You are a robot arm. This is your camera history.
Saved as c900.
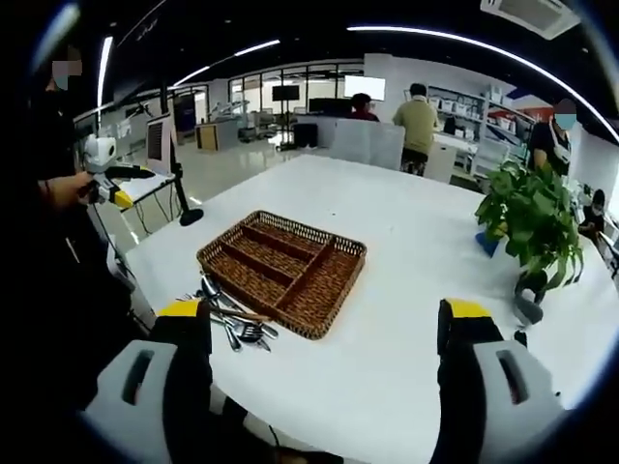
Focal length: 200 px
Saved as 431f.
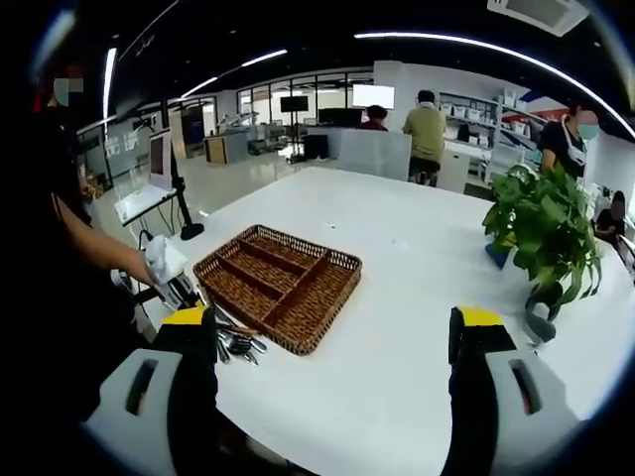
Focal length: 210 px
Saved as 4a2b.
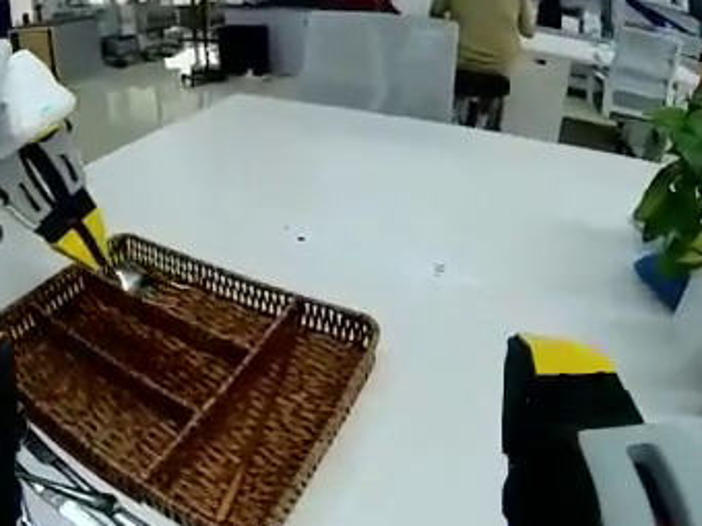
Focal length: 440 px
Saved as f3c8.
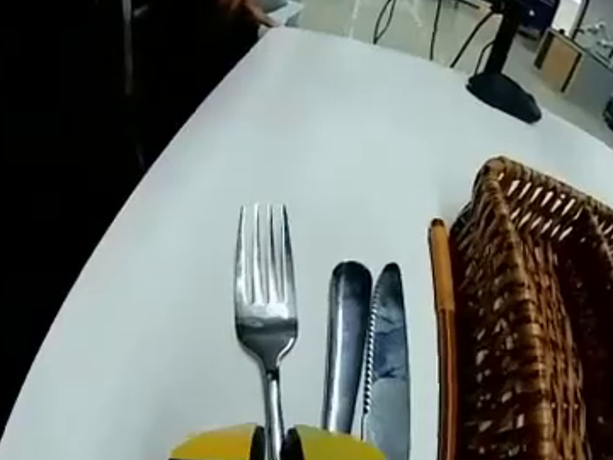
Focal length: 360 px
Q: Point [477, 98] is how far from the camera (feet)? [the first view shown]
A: 10.4 ft
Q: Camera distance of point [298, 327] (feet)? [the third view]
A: 1.6 ft
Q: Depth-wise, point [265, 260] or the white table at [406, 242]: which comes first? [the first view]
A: point [265, 260]
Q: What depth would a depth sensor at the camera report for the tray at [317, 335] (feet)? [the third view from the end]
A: 1.1 ft
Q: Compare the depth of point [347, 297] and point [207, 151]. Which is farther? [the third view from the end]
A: point [207, 151]
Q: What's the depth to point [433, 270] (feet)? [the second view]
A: 1.7 ft
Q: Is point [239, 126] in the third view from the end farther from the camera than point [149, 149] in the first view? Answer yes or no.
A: yes
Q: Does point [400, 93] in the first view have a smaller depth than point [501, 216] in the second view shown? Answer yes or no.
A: no
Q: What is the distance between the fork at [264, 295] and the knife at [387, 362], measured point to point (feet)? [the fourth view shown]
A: 0.2 ft
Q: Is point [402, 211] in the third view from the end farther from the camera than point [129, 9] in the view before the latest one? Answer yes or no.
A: no
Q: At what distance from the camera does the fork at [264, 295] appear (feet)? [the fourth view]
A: 0.5 ft
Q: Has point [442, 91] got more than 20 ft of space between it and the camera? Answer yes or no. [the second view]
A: no
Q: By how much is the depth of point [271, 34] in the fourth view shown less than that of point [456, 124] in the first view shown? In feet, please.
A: 11.1 ft
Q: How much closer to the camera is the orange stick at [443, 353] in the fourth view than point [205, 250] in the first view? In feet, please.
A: 1.0 ft
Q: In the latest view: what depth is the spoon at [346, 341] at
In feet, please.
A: 0.5 ft
